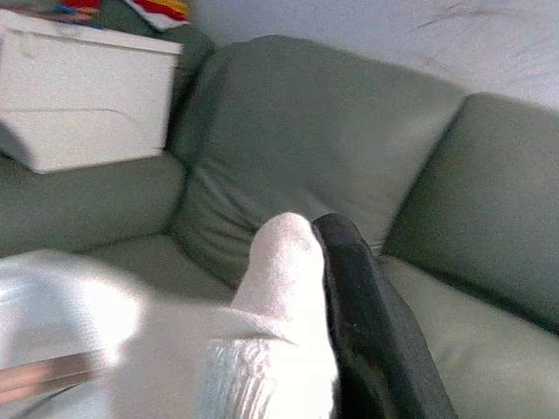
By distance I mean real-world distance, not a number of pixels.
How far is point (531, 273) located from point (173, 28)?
1092mm

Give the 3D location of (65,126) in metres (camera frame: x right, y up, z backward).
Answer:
(-0.434, 0.159, -0.704)

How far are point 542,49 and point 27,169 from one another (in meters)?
1.072

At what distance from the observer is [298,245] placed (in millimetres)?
72

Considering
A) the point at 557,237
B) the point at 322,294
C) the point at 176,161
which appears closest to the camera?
the point at 322,294

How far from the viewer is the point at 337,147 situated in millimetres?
694

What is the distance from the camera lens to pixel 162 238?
33.88 inches

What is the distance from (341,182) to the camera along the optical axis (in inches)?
27.45

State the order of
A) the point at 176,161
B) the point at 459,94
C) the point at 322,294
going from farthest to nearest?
1. the point at 176,161
2. the point at 459,94
3. the point at 322,294

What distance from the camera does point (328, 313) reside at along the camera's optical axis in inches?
2.54

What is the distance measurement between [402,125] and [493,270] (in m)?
0.310

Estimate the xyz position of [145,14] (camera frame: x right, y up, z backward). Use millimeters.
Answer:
(-394, 555, -1019)

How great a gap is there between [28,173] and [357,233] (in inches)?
31.61

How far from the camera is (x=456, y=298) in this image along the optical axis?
0.652m

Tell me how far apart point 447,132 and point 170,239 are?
2.171ft

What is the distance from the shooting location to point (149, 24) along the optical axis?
1.020m

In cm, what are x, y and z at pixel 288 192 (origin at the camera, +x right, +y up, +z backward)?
(1.6, 2.6, -73.1)

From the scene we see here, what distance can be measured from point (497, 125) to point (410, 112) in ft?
0.504

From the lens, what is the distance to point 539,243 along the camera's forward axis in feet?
1.911

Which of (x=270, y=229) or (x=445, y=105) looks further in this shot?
(x=445, y=105)

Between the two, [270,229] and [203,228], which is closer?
[270,229]

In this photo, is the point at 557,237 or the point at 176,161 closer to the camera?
the point at 557,237

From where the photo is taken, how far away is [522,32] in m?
0.728
